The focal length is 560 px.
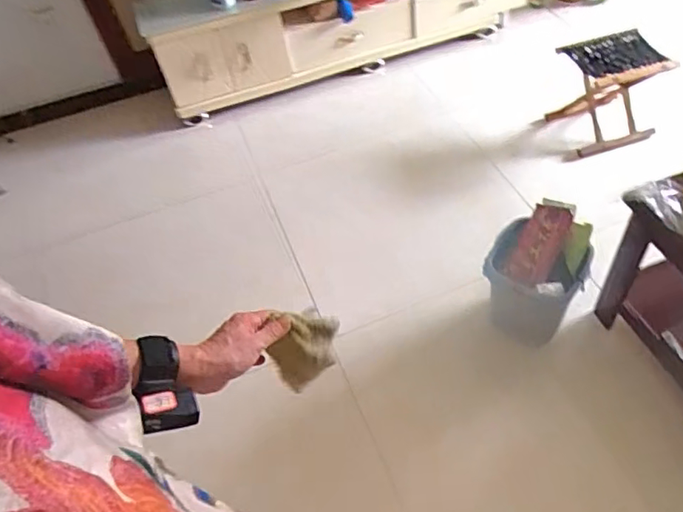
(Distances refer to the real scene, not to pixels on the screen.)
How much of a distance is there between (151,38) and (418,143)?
3.666 feet

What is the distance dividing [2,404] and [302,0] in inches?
87.06

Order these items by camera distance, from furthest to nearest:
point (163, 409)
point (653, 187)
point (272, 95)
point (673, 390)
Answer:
point (272, 95), point (673, 390), point (653, 187), point (163, 409)

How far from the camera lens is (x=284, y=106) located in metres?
2.310

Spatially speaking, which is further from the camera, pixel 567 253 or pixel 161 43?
pixel 161 43

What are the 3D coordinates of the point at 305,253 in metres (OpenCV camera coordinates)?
(-0.139, -0.008, 2.276)

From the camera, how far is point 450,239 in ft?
6.950

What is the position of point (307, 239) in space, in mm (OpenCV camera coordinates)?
(-130, -65, 2276)

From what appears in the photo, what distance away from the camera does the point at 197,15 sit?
2.169 meters

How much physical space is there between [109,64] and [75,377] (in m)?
2.569

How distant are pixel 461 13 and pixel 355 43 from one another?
46.9 centimetres

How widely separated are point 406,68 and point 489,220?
0.809 m

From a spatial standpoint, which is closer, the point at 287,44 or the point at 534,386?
the point at 534,386

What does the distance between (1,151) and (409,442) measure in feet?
6.847

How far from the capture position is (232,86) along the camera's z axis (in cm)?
236.3

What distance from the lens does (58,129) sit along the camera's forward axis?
2.511 m

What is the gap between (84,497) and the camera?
25.1cm

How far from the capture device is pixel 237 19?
2250 millimetres

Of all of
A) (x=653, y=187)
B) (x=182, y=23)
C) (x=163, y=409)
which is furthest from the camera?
(x=182, y=23)

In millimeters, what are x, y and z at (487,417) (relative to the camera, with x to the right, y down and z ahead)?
(386, 424, 1439)

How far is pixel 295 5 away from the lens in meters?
2.195

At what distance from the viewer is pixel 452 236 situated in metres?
2.115

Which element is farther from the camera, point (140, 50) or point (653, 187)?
point (140, 50)
